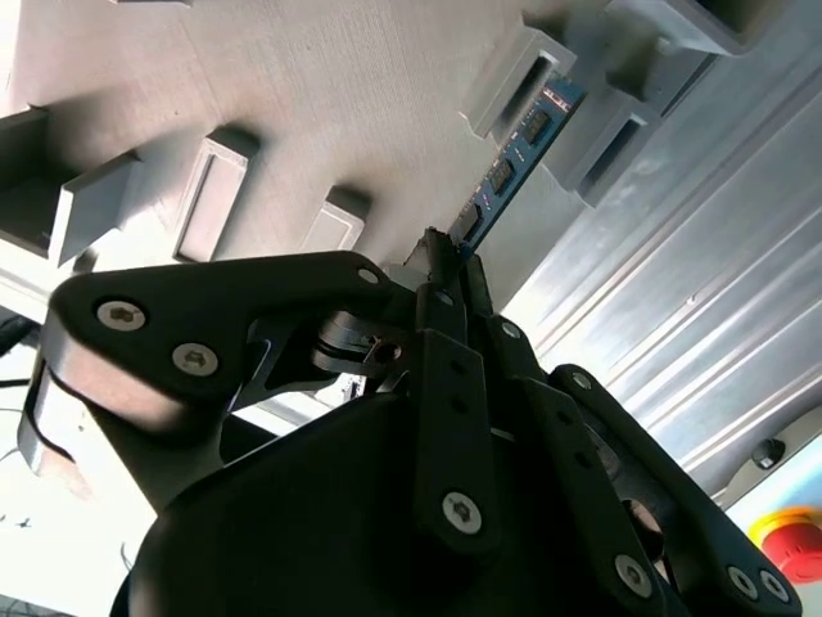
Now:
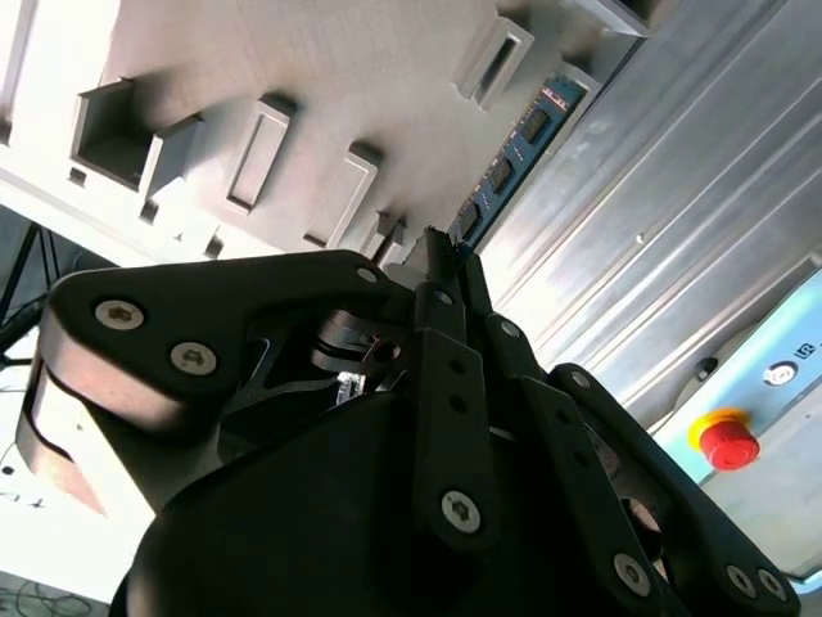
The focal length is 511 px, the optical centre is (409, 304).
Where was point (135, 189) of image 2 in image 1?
[43, 254]
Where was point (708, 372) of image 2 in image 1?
[774, 460]
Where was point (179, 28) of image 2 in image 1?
[100, 42]
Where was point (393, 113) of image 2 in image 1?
[385, 151]
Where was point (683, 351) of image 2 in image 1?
[738, 427]
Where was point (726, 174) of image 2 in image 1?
[809, 223]
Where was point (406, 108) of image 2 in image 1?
[401, 144]
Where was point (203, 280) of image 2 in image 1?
on the gripper
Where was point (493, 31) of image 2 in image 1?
[520, 47]
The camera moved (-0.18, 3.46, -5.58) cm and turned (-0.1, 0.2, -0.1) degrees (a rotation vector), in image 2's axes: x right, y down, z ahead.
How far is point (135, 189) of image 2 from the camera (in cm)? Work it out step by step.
Match in image 1: (43, 254)
Lens distortion: small
Corrected for the turn = (43, 254) rotated by (0.1, -0.2, 0.1) degrees = (40, 252)
Shift in x = 40 - 135 = -95 px
Pixels from centre = 40 - 409 = -369 px
Depth = (focal length * move right - pixels from centre * move ahead) / shift = (511 * (-0.18) - (-369) * (-5.58)) / (-95) = (-91.98 - 2059.02) / (-95) = -2151 / (-95) = 22.6 cm
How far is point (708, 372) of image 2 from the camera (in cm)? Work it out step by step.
Match in image 1: (774, 460)
Lens distortion: small
Corrected for the turn = (774, 460) rotated by (0.1, -0.2, 0.1) degrees = (771, 459)
Shift in y = 459 - 372 = 87 px
Pixels from centre = 459 - 304 = 155 px
Depth = (focal length * move down - pixels from centre * move ahead) / shift = (511 * 3.46 - 155 * (-5.58)) / 87 = (1768.06 - (-864.9)) / 87 = 2632.96 / 87 = 30.3 cm
